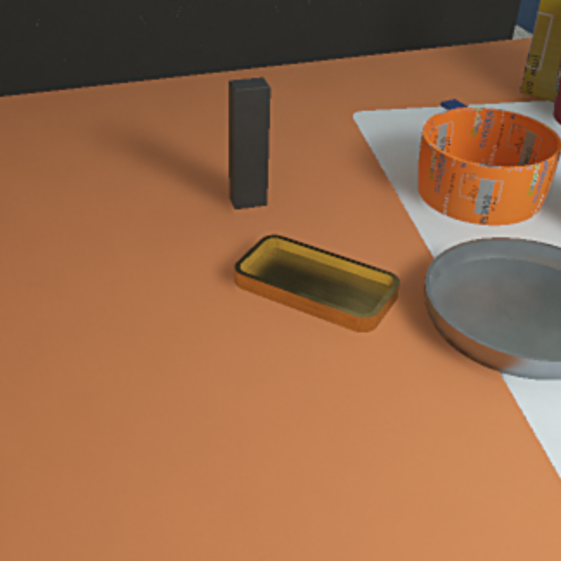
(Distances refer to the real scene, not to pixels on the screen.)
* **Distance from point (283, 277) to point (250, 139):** 4.4 inches
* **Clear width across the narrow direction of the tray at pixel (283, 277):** 1.8 inches
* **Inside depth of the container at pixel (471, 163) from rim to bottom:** 1.8 inches
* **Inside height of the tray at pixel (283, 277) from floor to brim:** 0.3 inches
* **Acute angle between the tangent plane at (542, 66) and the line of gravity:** 0 degrees
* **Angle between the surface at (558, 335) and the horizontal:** 0 degrees
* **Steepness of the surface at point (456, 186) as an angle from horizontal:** 87 degrees
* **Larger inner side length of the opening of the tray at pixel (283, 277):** 3.7 inches
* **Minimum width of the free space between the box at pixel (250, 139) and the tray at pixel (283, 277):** 2.2 inches
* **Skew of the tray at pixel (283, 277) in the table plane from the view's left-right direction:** 29 degrees
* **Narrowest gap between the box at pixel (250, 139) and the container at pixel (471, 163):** 4.7 inches
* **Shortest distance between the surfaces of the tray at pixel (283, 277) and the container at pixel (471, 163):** 4.0 inches
